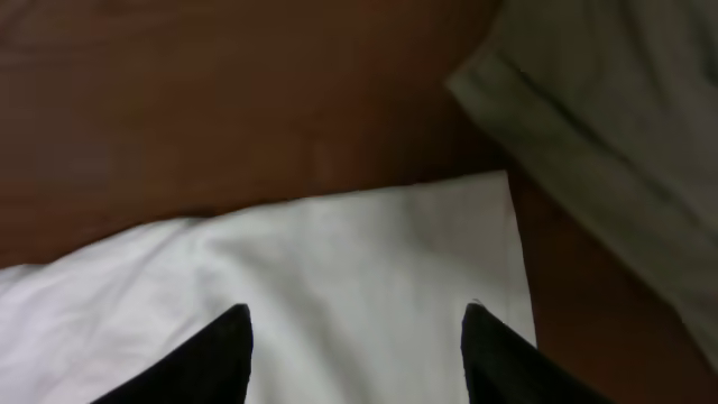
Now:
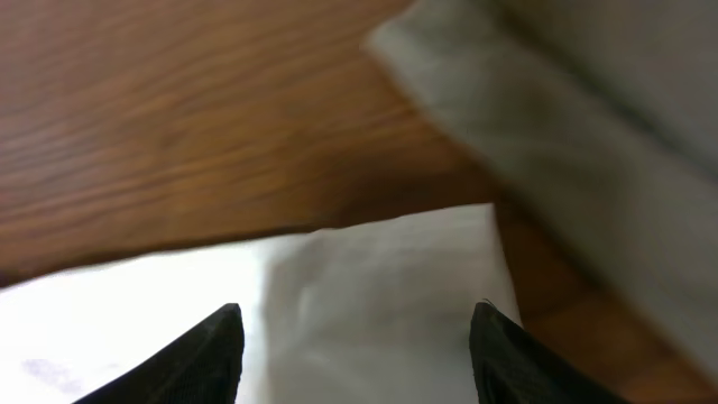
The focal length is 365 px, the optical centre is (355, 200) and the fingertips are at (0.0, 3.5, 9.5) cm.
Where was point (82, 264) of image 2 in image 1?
[264, 203]
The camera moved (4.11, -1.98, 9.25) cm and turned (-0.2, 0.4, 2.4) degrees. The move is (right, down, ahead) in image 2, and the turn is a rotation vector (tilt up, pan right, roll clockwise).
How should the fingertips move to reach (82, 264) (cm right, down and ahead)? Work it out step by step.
In image 1: (264, 203)
Lens distortion: small
With the camera's turn undone = (264, 203) rotated by (0.2, -0.4, -2.4) degrees = (261, 206)
Parallax in x = 261 - 82 = 179 px
Pixels from centre = 261 - 355 = -94 px
Depth = (focal length * move right - pixels from centre * move ahead) / parallax = (365 * 4.11 - (-94) * 9.25) / 179 = (1500.15 - (-869.5)) / 179 = 2369.65 / 179 = 13.2 cm
Right of the camera = (x - centre x) * depth / focal length = (82 - 355) * 13.2 / 365 = -9.9 cm
Down from the camera = (y - centre y) * depth / focal length = (264 - 200) * 13.2 / 365 = 2.3 cm
Offset = (right, down, depth) - fingertips = (-9.9, 2.3, 13.2) - (0.0, 3.5, 9.5) = (-9.9, -1.2, 3.7) cm
Would closing now pinch that exact spot? no
